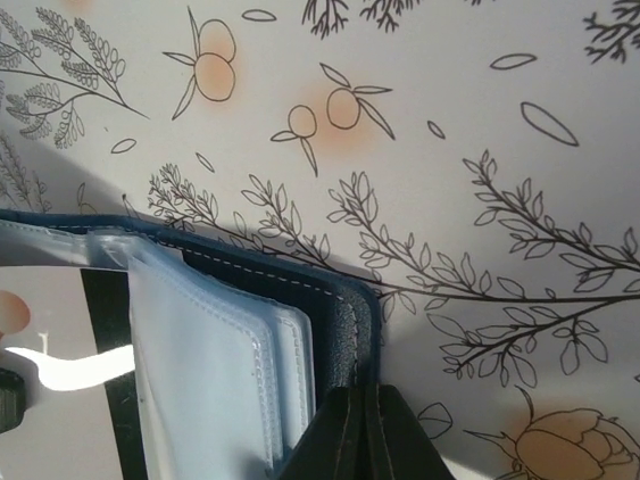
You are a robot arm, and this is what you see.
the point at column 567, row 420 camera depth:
7.3cm
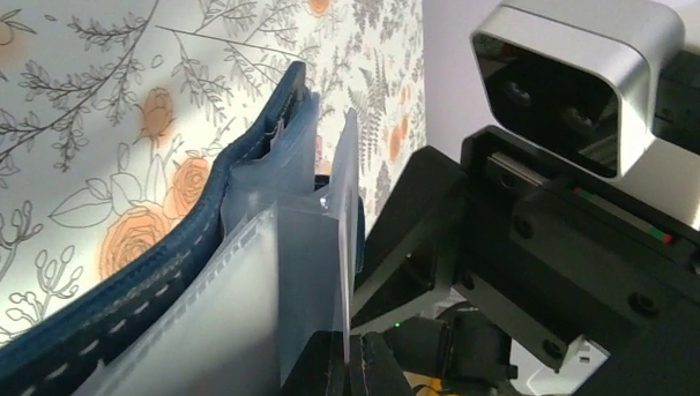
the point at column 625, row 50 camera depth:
10.4cm
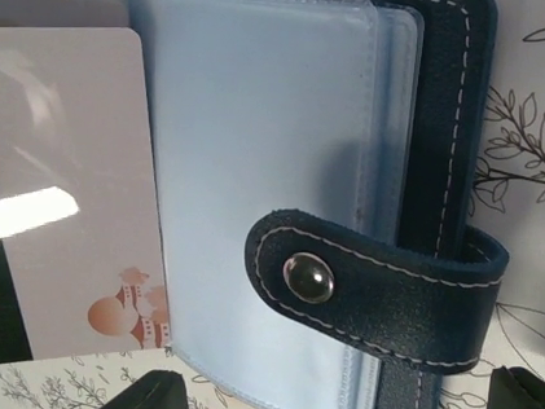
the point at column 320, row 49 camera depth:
9.3cm
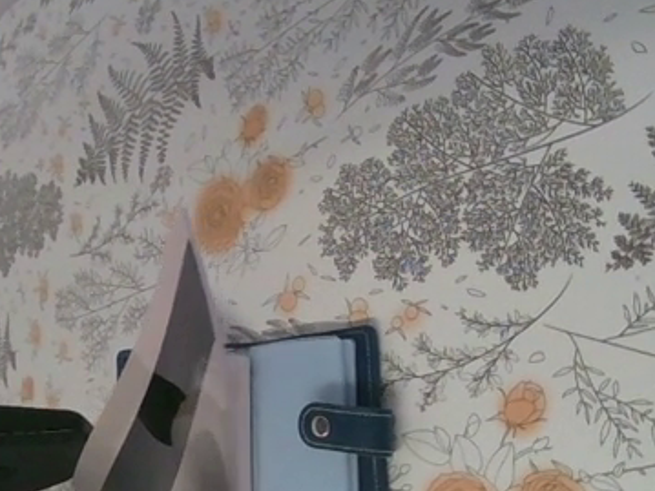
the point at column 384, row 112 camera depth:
39.9cm
